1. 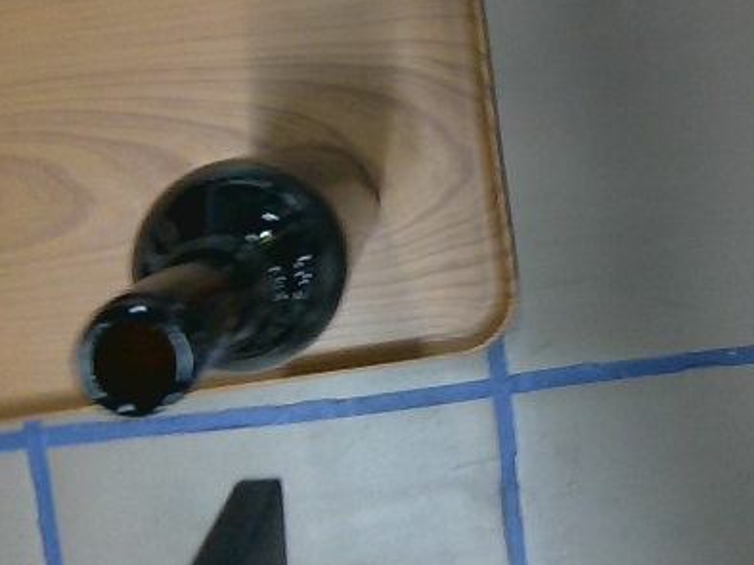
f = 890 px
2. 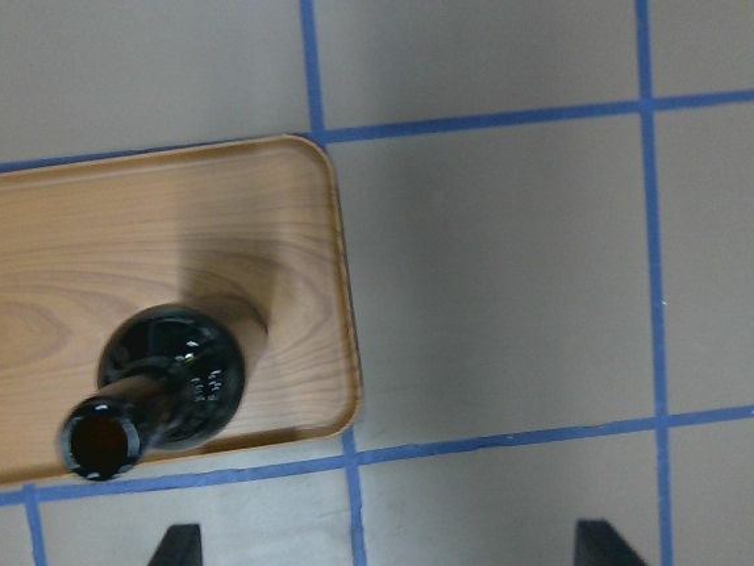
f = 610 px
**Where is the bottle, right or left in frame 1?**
left

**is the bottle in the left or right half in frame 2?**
left

